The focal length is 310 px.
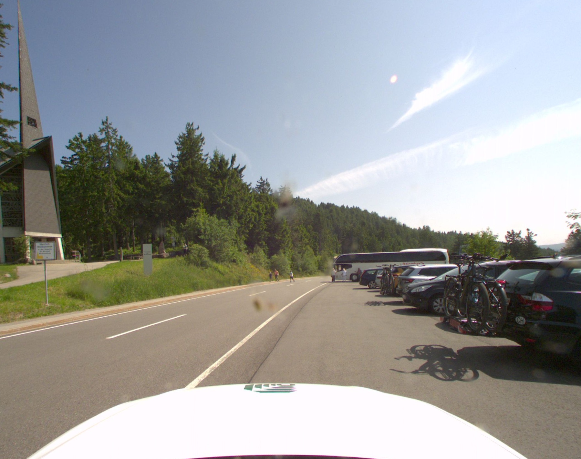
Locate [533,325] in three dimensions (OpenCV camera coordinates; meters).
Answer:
(3.33, 1.32, 4.51)

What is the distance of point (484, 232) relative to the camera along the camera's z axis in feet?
86.0

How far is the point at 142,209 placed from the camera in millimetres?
51534

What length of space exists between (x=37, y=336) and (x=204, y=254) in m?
24.3

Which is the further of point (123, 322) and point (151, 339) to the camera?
point (123, 322)

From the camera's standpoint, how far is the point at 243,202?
1860 inches

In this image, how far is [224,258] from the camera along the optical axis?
40166 mm

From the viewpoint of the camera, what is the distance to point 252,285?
106ft

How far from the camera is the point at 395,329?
7.41 meters

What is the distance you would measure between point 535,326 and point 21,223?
1579 inches

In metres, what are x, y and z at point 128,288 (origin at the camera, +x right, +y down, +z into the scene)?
(-9.66, 3.44, 17.53)

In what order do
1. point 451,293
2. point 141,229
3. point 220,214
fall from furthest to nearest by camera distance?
point 141,229
point 220,214
point 451,293

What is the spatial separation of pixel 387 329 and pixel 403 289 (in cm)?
384

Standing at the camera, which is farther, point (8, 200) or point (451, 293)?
point (8, 200)

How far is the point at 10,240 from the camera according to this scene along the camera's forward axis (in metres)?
27.2

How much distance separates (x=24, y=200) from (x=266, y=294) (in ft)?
92.0

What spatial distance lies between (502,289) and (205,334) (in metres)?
5.88

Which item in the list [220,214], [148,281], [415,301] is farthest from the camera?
[220,214]

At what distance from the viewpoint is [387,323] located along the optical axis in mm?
8204

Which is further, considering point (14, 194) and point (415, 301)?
point (14, 194)

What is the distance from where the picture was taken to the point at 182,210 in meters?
49.8

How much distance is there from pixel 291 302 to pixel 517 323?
1009 centimetres

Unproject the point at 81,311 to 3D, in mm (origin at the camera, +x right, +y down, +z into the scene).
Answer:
(-9685, 3684, 13412)
